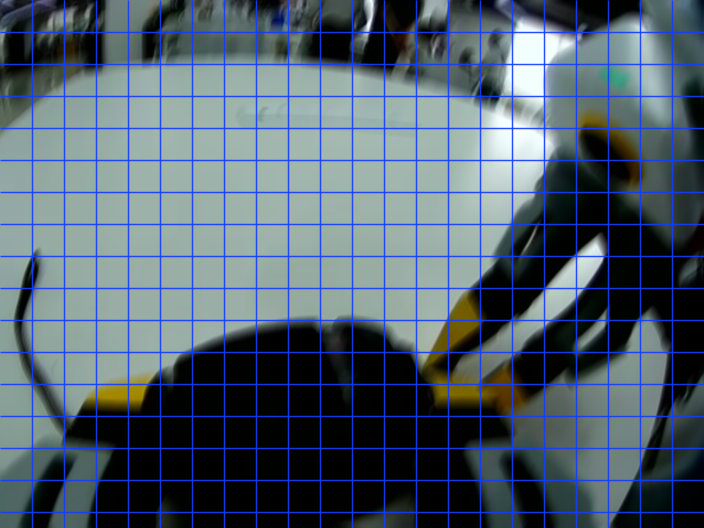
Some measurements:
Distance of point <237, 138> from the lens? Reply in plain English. Point <237, 138> is at a depth of 29.7 cm.
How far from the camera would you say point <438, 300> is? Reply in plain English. Point <438, 300> appears at a camera distance of 20.1 cm.
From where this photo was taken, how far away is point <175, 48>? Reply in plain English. From where the picture was taken, point <175, 48> is about 178.2 cm away.
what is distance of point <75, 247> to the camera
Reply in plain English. Point <75, 247> sits 14.1 cm from the camera.
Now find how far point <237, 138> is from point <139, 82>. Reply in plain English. Point <139, 82> and point <237, 138> are 39.2 cm apart.
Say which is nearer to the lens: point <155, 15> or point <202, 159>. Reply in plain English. Out of point <155, 15> and point <202, 159>, closest to the camera is point <202, 159>.
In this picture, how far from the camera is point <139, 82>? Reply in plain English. Point <139, 82> lies at roughly 41.7 cm from the camera.
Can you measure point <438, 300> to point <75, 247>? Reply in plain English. In the real scene, point <438, 300> and point <75, 247> are separated by 25.5 cm, point to point.
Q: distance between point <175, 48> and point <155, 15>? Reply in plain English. Measured in 3D, the distance from point <175, 48> to point <155, 15> is 85.0 cm.
